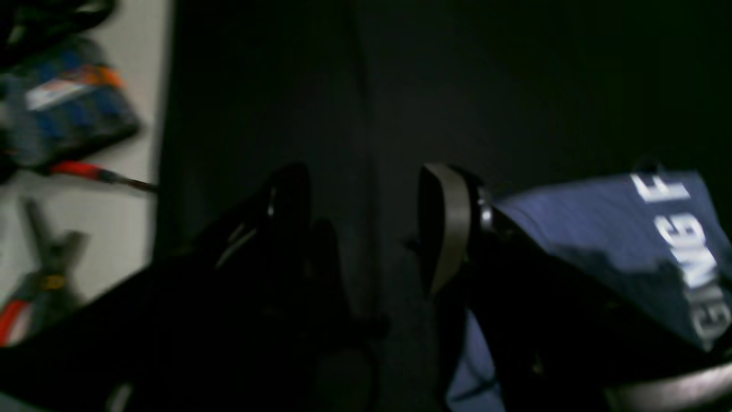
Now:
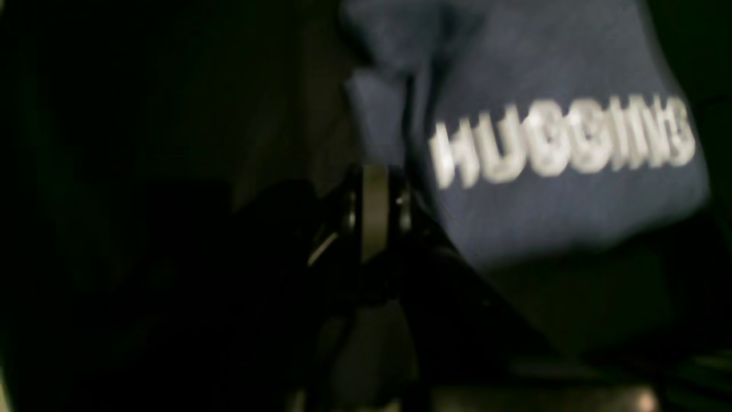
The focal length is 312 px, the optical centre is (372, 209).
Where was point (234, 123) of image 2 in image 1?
[324, 242]
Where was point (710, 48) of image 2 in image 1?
out of view
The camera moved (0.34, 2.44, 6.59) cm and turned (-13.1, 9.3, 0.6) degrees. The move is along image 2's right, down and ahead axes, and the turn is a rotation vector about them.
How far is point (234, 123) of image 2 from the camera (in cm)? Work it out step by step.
In image 1: (324, 242)
Lens distortion: small
Without the rotation = (324, 242) rotated by (13.1, -9.3, -0.6) degrees = (270, 171)
Parallax in y = 171 − 123 = 48 px
Pixels from centre = 171 − 209 = -38 px
Depth = (focal length × move down − pixels from centre × move ahead) / parallax = (312 × 2.44 − (-38) × 6.59) / 48 = (761.28 − (-250.42)) / 48 = 1011.7 / 48 = 21.1 cm
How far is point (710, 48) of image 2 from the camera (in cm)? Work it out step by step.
In image 1: out of view, so can't triangulate
Depth by eye ≈ 28.1 cm
